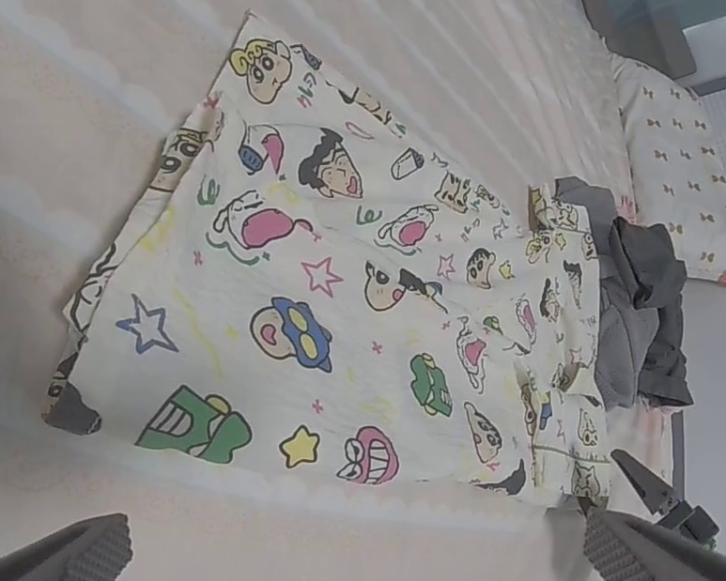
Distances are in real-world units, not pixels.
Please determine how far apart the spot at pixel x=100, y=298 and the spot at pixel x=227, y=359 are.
6.3cm.
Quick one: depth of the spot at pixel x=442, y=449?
30.6cm.
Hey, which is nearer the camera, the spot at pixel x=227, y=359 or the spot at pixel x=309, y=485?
The spot at pixel x=227, y=359.
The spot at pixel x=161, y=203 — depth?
19.8cm.
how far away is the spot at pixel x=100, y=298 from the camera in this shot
16.1cm.
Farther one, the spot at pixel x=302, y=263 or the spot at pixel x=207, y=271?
The spot at pixel x=302, y=263.
